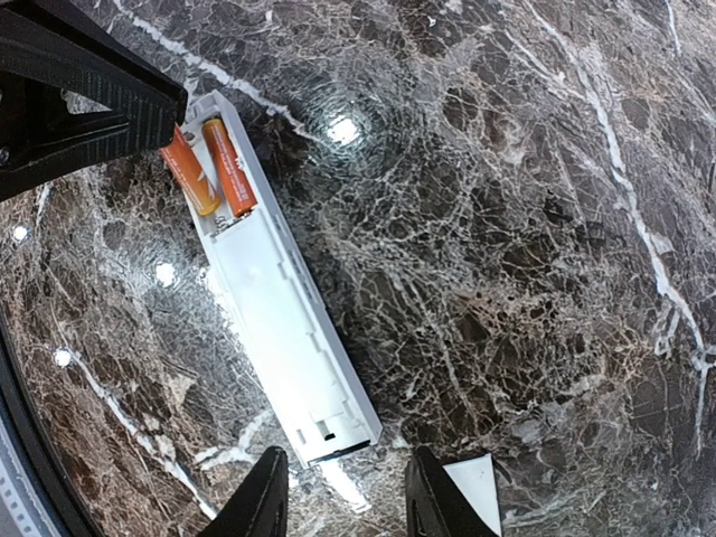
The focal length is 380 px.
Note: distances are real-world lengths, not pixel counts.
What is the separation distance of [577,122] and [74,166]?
19.2 cm

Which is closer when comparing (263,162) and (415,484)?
(415,484)

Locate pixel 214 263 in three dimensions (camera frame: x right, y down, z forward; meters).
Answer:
(-0.049, -0.002, 0.134)

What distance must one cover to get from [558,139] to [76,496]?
1.073 ft

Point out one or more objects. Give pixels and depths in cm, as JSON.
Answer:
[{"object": "remote control", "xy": [285, 302], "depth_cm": 12.8}, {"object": "white cover strip", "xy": [476, 481], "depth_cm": 13.0}, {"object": "marble counter", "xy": [537, 224], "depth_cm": 13.5}]

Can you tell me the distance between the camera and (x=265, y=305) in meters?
0.13

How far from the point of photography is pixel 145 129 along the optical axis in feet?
0.34

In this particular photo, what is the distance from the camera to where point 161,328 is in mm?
163

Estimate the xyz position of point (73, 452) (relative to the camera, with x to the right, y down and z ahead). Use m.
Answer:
(-0.166, 0.111, 0.173)

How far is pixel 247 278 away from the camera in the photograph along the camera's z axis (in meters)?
0.13

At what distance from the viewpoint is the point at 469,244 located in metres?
0.14

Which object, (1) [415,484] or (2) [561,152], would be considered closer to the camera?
(1) [415,484]

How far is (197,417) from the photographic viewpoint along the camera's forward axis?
6.18 inches

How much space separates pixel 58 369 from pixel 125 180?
0.390 feet

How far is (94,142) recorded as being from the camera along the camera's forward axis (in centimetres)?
10.0

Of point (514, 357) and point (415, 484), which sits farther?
point (514, 357)

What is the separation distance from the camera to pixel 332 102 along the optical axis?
0.15 m

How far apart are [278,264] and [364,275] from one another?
35 mm
